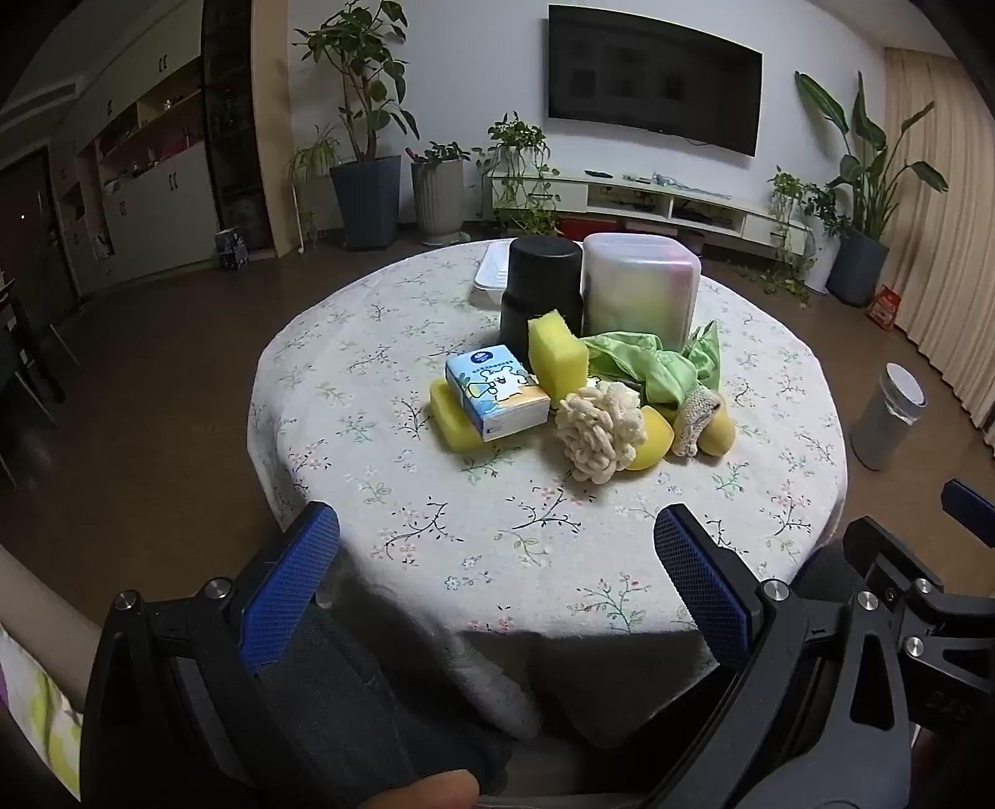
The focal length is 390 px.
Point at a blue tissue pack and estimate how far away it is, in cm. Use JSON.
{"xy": [496, 394], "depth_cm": 26.8}
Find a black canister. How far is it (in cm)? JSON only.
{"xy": [543, 287], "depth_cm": 33.2}
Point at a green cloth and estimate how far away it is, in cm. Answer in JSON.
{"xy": [653, 364], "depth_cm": 29.9}
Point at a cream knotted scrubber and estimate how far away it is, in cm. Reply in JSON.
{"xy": [601, 430], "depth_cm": 24.0}
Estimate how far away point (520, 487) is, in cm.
26.8
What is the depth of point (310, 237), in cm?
220.9
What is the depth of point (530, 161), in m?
1.747
